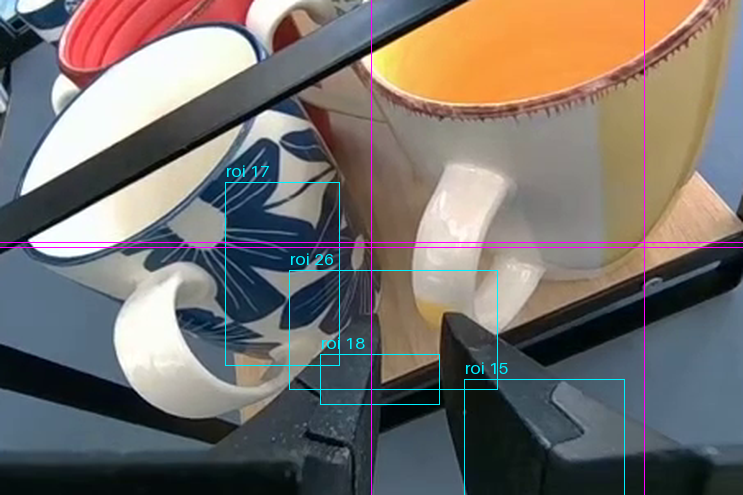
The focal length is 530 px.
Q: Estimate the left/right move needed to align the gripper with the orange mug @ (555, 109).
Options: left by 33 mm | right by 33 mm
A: right by 33 mm
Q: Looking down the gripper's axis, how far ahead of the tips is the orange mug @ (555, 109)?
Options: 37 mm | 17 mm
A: 37 mm
